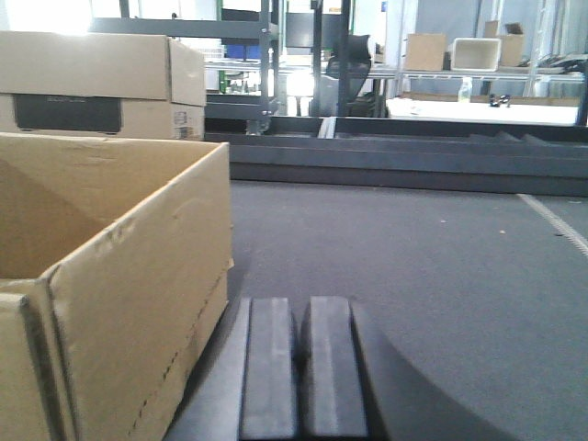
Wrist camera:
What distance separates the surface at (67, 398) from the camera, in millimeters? roughly 226 mm
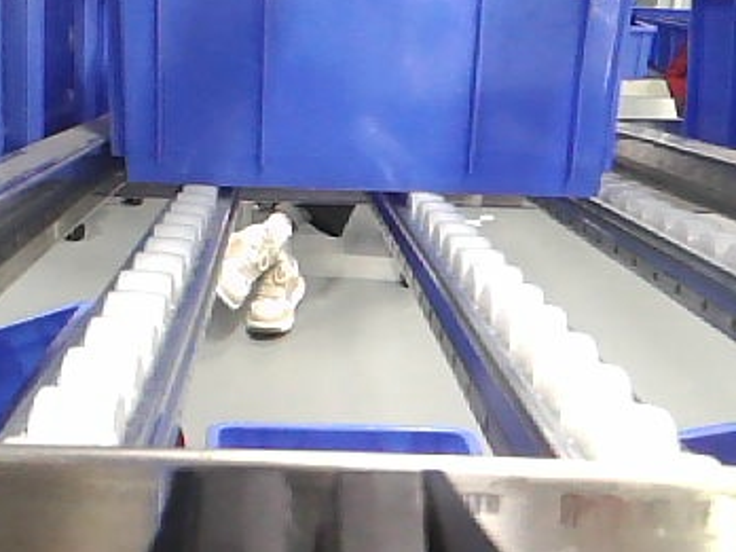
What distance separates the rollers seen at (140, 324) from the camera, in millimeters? roughly 378 mm
